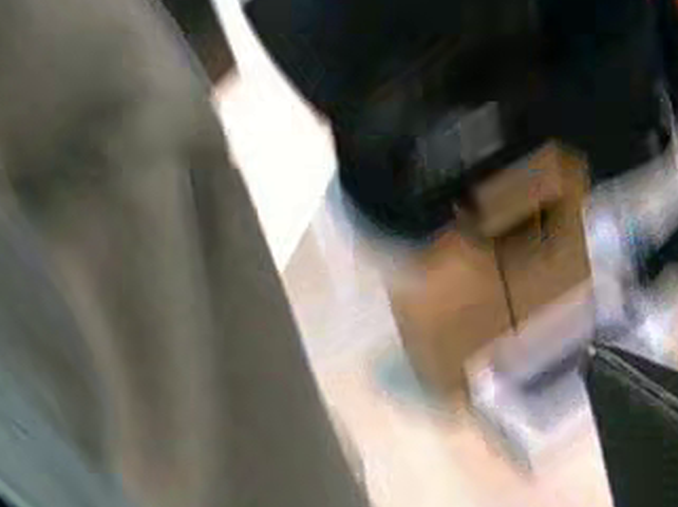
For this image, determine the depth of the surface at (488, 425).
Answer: Roughly 1000 mm.
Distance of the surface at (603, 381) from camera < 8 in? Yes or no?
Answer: Yes
